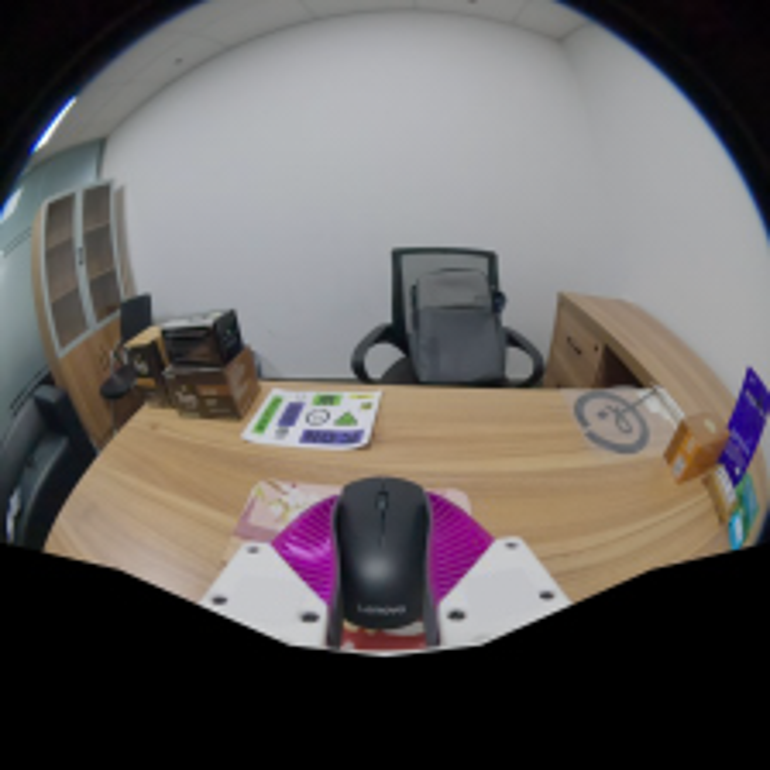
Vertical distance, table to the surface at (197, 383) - 7.3 centimeters
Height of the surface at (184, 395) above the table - 5.1 centimeters
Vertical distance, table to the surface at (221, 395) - 4.9 centimeters
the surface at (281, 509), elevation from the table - 0.0 centimeters
